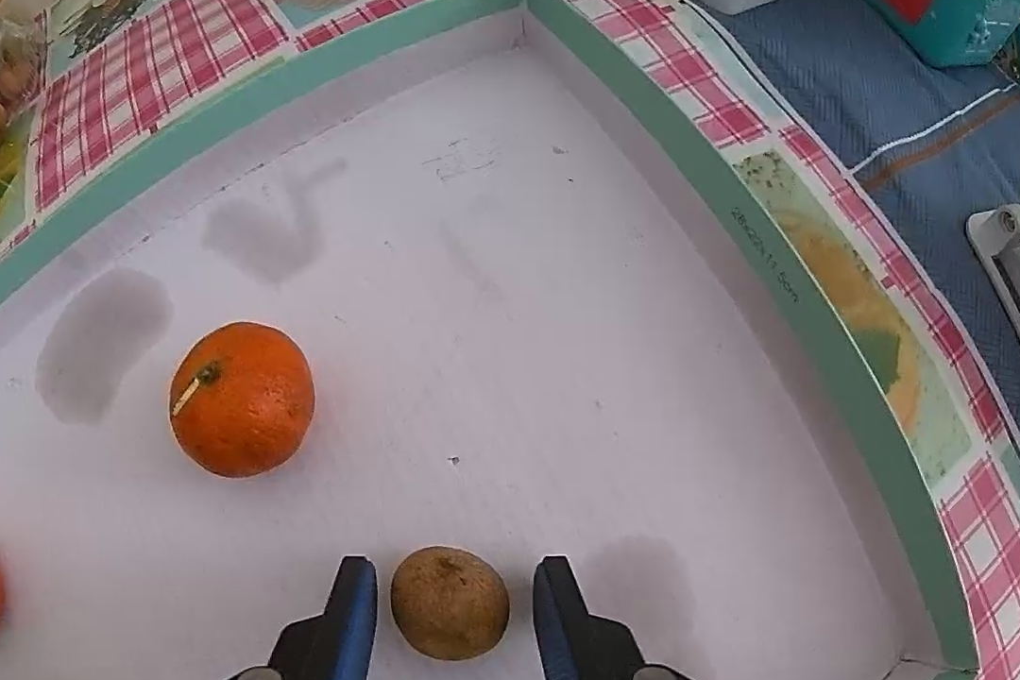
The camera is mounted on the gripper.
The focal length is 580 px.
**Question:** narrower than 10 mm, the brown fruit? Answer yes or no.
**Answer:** No

